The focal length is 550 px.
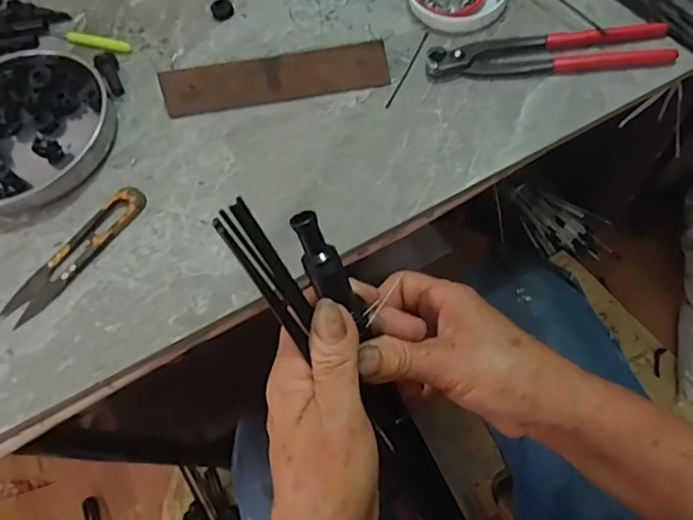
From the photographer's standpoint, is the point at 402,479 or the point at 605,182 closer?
the point at 402,479

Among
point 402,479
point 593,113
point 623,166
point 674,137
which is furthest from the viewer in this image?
point 623,166

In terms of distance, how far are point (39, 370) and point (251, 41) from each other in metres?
0.300

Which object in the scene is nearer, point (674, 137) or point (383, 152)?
point (383, 152)

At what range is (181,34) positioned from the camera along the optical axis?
0.508 meters

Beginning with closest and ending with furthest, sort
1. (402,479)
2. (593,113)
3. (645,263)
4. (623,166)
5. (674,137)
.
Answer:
(593,113), (402,479), (674,137), (623,166), (645,263)

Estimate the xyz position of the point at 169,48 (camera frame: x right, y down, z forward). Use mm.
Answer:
(-155, -191, 504)

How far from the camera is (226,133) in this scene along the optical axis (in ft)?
1.492

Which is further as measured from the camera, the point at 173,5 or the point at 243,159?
the point at 173,5

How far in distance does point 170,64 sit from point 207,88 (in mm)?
67

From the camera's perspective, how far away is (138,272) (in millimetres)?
425

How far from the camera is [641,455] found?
282 mm

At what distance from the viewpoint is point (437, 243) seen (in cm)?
117.9

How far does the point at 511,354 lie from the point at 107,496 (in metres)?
1.106

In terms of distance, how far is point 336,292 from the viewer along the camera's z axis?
0.287 metres

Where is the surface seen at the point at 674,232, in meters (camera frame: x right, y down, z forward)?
(0.665, -0.056, 1.043)

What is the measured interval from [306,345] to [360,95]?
0.782 feet

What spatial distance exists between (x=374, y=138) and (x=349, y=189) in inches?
1.82

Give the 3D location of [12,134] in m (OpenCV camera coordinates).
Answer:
(-0.274, -0.109, 0.498)

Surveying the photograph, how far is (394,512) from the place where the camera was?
509 mm

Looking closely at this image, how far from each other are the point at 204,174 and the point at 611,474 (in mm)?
344

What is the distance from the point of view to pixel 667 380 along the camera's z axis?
1039 mm

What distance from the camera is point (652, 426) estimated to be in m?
0.281
